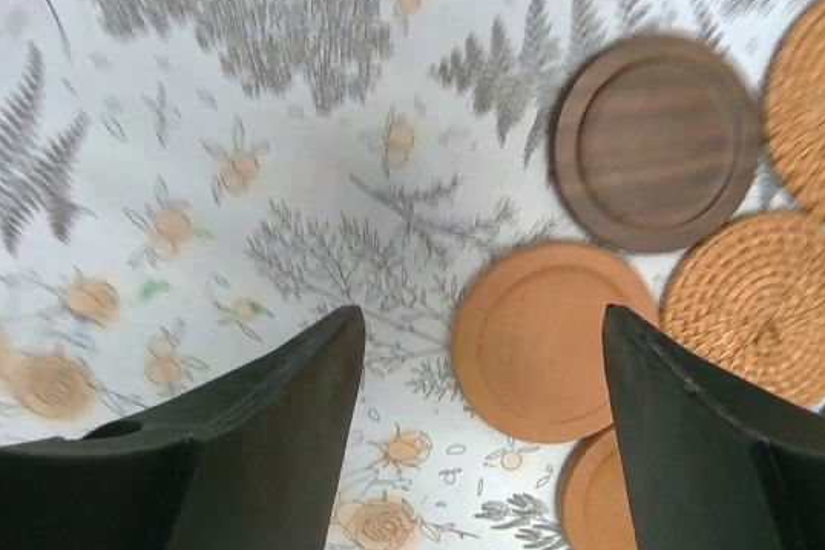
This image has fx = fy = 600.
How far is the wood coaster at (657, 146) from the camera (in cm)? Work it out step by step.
Physical span ≈ 8.6 cm
Edge pixels: (657, 36), (657, 250)
Span in the image = 250 - 36 = 214 px
Distance = focal length × physical span / span in the image = 600 × 8.6 / 214 = 24.1 cm
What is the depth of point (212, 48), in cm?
22.2
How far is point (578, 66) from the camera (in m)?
0.240
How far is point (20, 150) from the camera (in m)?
0.220
